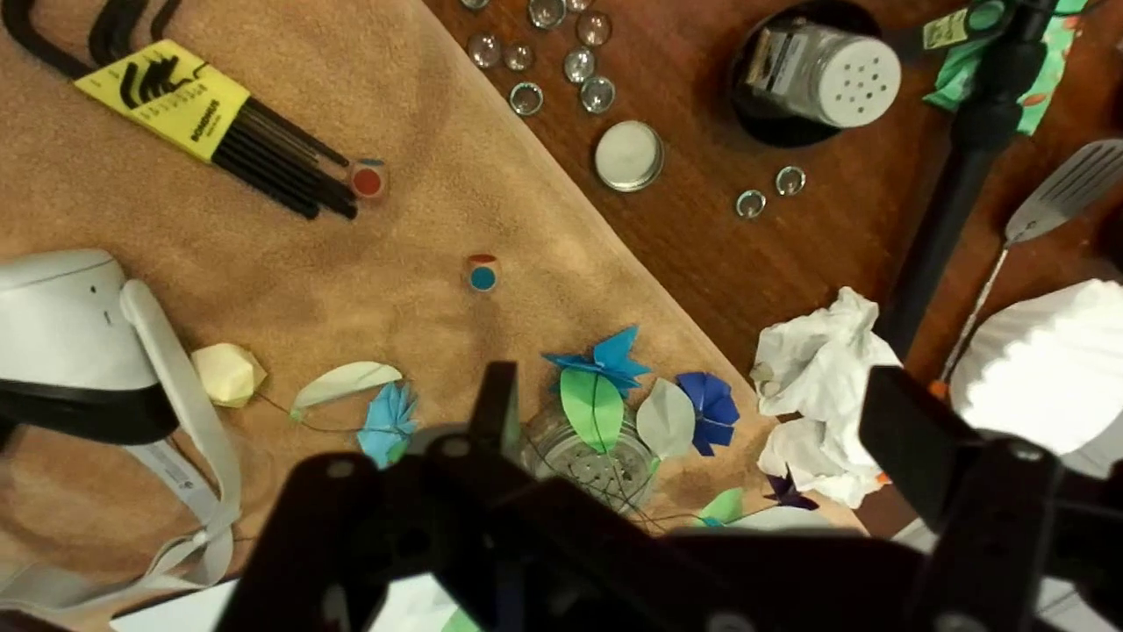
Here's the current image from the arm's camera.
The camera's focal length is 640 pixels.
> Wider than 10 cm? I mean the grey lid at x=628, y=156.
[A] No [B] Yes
[A] No
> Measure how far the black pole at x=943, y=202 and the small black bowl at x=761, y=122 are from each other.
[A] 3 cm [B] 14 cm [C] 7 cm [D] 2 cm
[B] 14 cm
